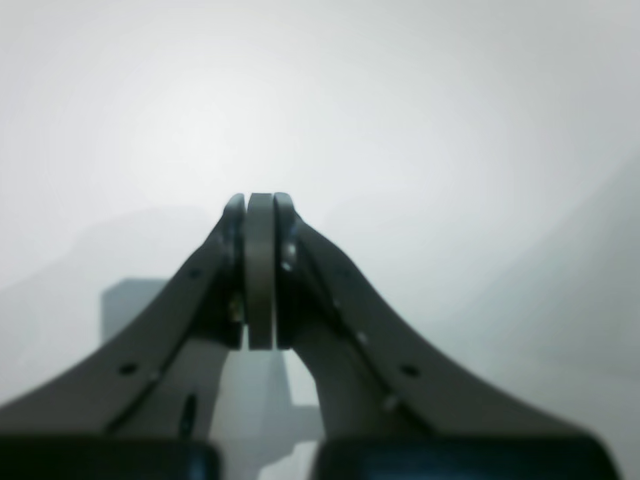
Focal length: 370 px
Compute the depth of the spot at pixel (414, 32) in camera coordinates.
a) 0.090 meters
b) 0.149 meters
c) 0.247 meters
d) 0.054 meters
b

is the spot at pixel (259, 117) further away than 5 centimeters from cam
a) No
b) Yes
b

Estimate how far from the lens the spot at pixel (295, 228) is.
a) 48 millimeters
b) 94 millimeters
b

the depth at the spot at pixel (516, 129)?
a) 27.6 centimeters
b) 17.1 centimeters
b

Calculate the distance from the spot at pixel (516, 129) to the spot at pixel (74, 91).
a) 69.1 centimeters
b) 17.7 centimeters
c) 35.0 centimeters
b

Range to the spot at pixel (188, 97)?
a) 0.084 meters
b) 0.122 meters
b

